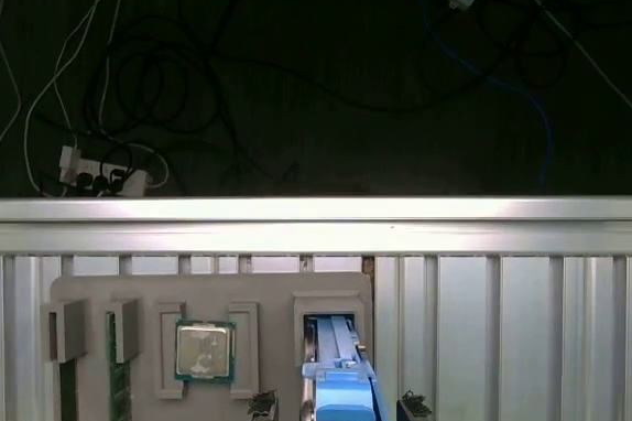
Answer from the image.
grey fixture tray (x, y): (x=278, y=290)
slatted metal table (x, y): (x=520, y=334)
processor chip pixel: (x=204, y=351)
